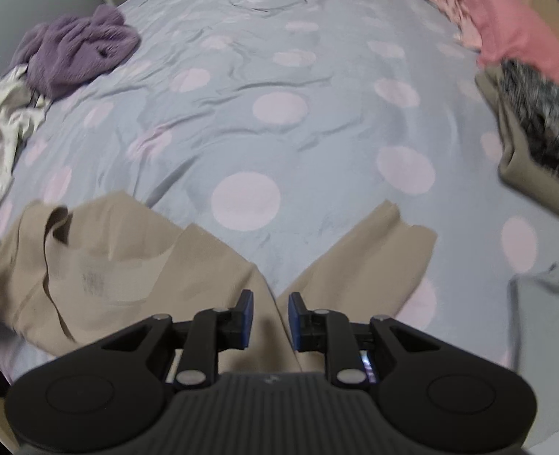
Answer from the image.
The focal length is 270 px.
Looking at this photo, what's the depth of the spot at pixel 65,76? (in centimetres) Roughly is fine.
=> The spot at pixel 65,76 sits about 40 centimetres away.
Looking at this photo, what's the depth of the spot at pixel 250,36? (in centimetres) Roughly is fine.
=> The spot at pixel 250,36 sits about 45 centimetres away.
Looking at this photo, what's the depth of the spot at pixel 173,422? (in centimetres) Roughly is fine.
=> The spot at pixel 173,422 sits about 4 centimetres away.
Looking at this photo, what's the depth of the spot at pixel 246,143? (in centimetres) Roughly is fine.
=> The spot at pixel 246,143 sits about 32 centimetres away.
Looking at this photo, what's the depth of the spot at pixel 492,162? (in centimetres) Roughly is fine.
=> The spot at pixel 492,162 sits about 29 centimetres away.
